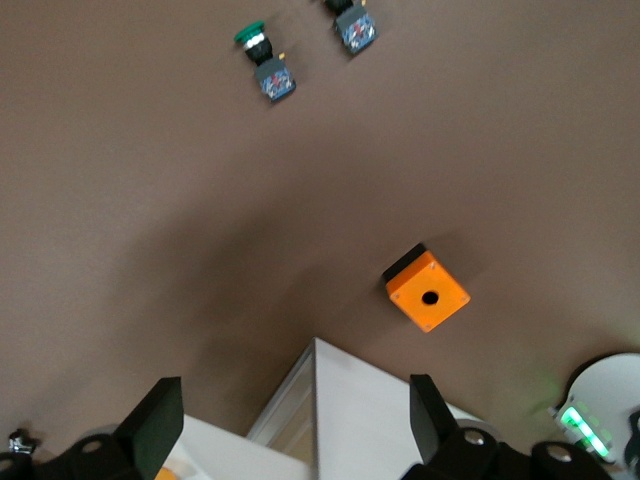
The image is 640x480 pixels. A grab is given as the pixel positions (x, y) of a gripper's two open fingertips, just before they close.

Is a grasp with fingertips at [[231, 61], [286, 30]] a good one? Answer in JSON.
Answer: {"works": true}

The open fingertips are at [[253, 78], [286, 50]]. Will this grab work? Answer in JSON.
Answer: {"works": true}

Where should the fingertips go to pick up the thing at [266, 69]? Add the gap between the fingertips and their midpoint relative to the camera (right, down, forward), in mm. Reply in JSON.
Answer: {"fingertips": [[247, 75], [291, 48]], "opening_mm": 58, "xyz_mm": [-61, -204, 437]}

